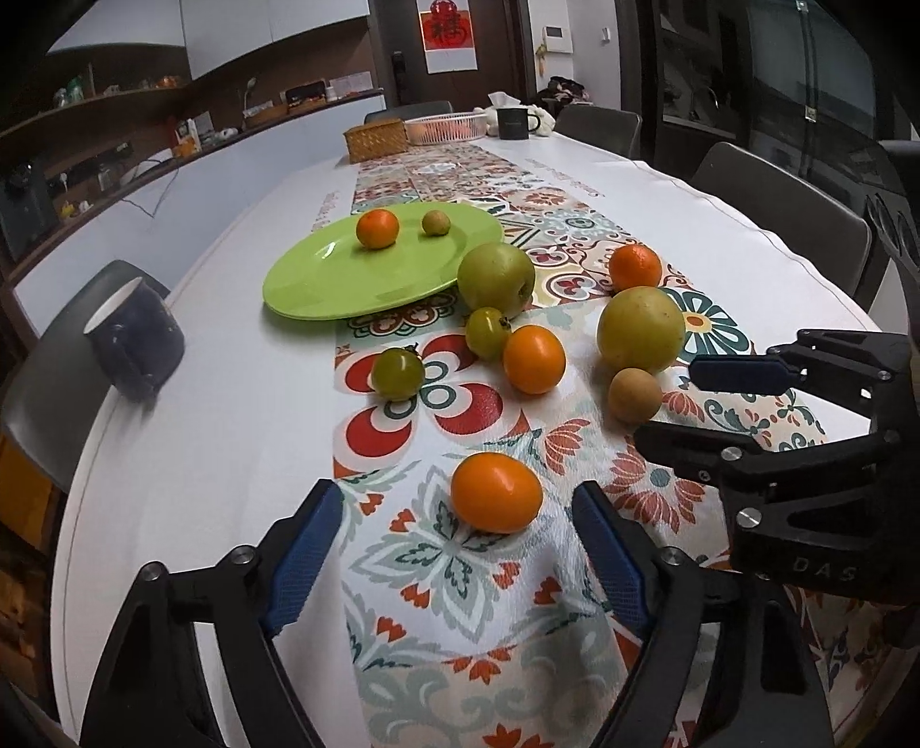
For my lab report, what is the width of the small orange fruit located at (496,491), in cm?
3.4

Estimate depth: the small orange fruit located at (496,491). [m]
0.120

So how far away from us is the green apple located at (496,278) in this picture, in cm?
19.3

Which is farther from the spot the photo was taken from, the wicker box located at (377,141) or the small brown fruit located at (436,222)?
wicker box

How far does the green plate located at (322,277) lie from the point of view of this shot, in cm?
29.0

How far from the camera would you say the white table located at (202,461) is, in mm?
174

